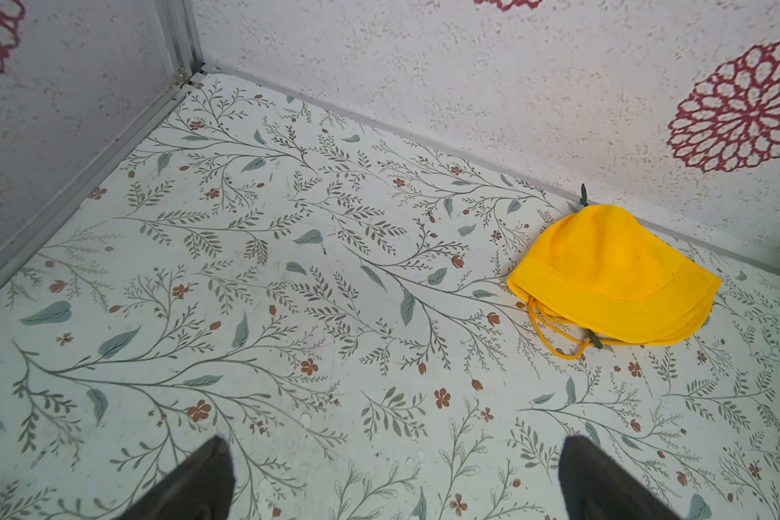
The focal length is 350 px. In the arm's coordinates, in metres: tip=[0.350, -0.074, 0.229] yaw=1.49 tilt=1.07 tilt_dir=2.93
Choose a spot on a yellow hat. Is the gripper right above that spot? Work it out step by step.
Yellow hat: pixel (613, 283)
Going straight down, the gripper lands at: (344, 489)
Error right in the image: about 0.295 m
Error up in the image: about 0.196 m
Image right, in the arm's axes = (cos(yaw), sin(yaw)) = (cos(1.49), sin(1.49)) = (0.081, 0.997)
Image up, in the arm's axes = (-sin(yaw), cos(yaw)) = (-0.997, 0.081)
Move = error right * image right + error up * image up = 0.295 * (0.081, 0.997) + 0.196 * (-0.997, 0.081) = (-0.172, 0.310) m
Goal = tip + move = (0.350, -0.074) + (-0.172, 0.310) = (0.178, 0.236) m
Length of the move = sqrt((-0.172)^2 + 0.310^2) = 0.355 m
Lined up (within 0.02 m)? 0.355 >= 0.02, so no
